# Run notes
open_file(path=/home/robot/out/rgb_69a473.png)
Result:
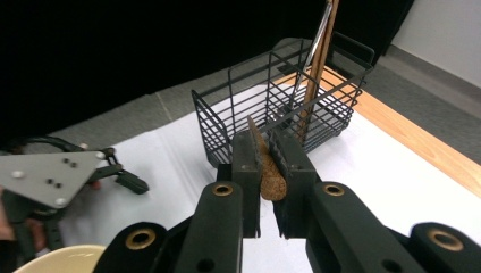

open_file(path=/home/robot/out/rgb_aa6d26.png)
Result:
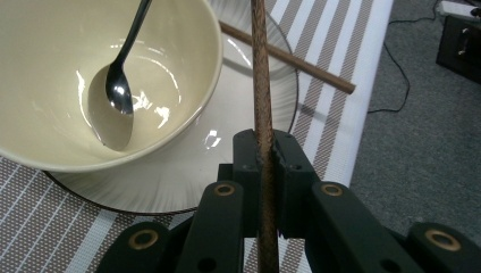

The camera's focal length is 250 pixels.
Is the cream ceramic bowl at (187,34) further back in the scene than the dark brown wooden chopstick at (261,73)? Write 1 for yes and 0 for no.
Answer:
1
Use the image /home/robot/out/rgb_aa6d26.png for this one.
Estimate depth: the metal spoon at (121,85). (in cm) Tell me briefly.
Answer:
14.2 centimetres.
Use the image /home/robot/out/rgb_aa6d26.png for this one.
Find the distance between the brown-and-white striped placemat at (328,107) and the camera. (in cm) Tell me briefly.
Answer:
The brown-and-white striped placemat at (328,107) sits about 20.7 centimetres away.
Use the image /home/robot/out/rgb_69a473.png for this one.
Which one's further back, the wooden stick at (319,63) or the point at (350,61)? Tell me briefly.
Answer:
The point at (350,61) is more distant.
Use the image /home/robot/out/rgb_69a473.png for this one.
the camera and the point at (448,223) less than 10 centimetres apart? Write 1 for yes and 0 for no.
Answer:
0
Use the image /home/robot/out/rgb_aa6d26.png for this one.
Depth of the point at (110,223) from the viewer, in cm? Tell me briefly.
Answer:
About 15.9 centimetres.
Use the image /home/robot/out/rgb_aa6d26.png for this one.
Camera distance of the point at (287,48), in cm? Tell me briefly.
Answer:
The camera is 18.0 centimetres from the point at (287,48).
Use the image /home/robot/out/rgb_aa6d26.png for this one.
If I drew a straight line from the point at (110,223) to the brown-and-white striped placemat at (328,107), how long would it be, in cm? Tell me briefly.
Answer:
That's roughly 18.4 centimetres.
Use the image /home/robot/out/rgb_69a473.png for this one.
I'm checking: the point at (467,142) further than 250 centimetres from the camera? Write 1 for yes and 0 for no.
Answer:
0
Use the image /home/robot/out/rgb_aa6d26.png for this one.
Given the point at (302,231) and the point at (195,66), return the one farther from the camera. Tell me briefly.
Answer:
The farther one is the point at (195,66).
